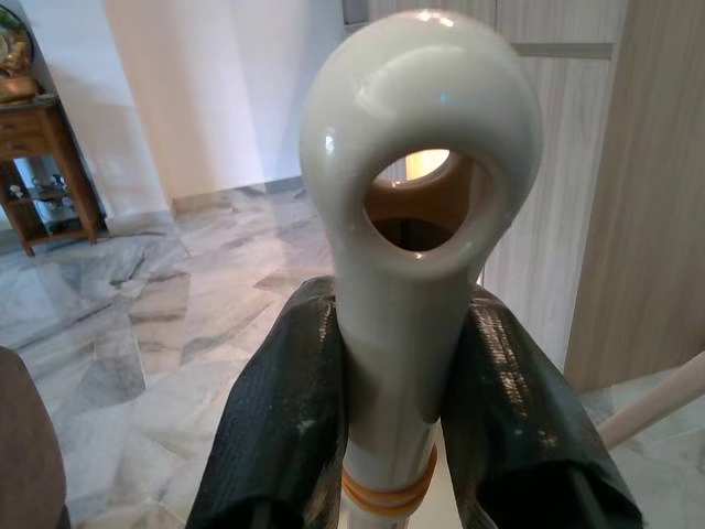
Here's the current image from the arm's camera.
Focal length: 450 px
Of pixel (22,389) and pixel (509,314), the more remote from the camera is pixel (22,389).
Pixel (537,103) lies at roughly sixty-one millimetres from the camera.
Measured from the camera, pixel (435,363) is seventy-one millimetres away.
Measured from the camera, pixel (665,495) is eight hundred thirty-seven millimetres away.
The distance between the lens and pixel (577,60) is seven hundred ninety-eight millimetres.
